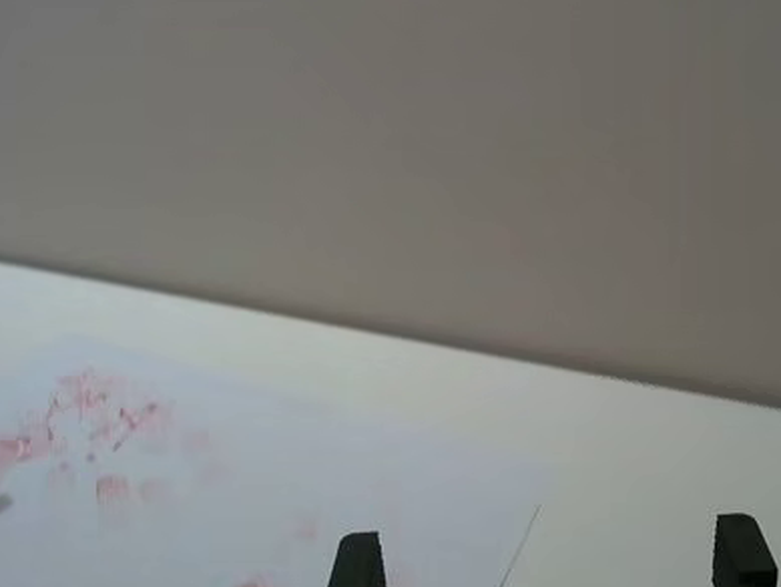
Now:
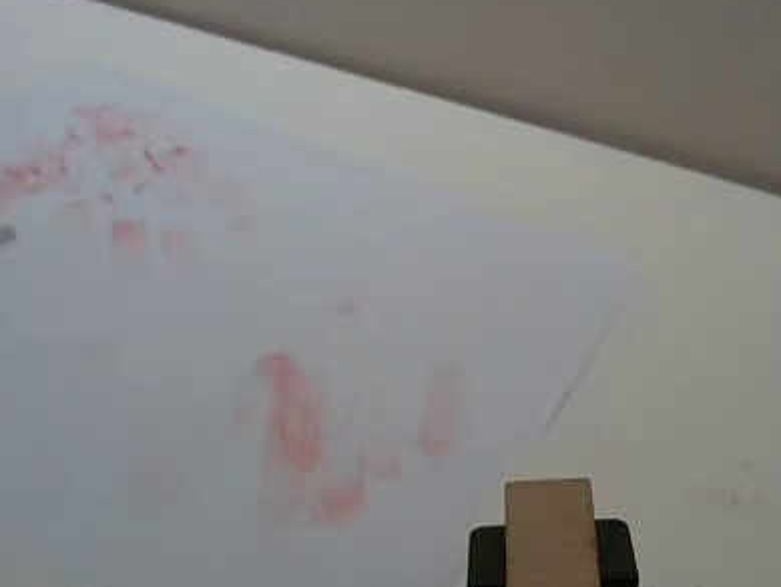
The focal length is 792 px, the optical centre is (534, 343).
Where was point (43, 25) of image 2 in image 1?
[23, 303]
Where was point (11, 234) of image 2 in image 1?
[7, 502]
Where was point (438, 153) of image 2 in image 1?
[374, 385]
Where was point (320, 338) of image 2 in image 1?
[284, 565]
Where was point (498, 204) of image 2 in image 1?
[428, 425]
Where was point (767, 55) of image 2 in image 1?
[638, 279]
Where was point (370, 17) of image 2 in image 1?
[308, 271]
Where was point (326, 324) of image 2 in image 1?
[288, 552]
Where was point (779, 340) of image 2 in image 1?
[673, 520]
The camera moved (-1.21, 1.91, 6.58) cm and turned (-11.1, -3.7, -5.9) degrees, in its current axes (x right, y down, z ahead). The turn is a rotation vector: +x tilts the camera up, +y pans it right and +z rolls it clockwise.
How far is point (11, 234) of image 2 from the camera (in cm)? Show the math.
Same point in image 1: (7, 502)
Lens distortion: small
With the camera's turn undone = (7, 502) rotated by (11.1, 3.7, 5.9) degrees = (79, 294)
Shift in x = 79 - 11 = 68 px
Pixels from centre = 79 - 534 = -455 px
Depth = (focal length × move right - pixels from centre × move ahead) / shift = (792 × (-1.21) - (-455) × 6.58) / 68 = (-958.32 - (-2993.9)) / 68 = 2035.58 / 68 = 29.9 cm
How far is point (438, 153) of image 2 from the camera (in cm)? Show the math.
Same point in image 1: (374, 385)
Lens distortion: small
With the camera's turn undone = (374, 385) rotated by (11.1, 3.7, 5.9) degrees = (430, 217)
Shift in y = 217 - 153 = 64 px
Pixels from centre = 217 - 343 = -126 px
Depth = (focal length × move down - pixels from centre × move ahead) / shift = (792 × 1.91 - (-126) × 6.58) / 64 = (1512.72 - (-829.08)) / 64 = 2341.8 / 64 = 36.6 cm
